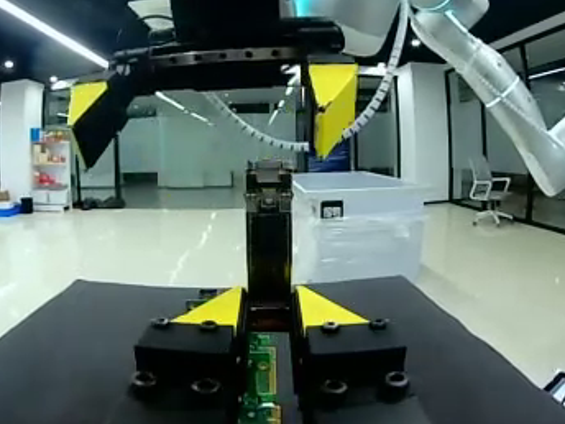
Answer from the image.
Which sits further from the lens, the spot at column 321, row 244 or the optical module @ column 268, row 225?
the spot at column 321, row 244
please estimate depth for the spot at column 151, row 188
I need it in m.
about 5.559 m
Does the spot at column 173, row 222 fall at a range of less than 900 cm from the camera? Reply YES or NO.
YES
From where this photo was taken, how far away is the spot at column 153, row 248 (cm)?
about 351.1 cm
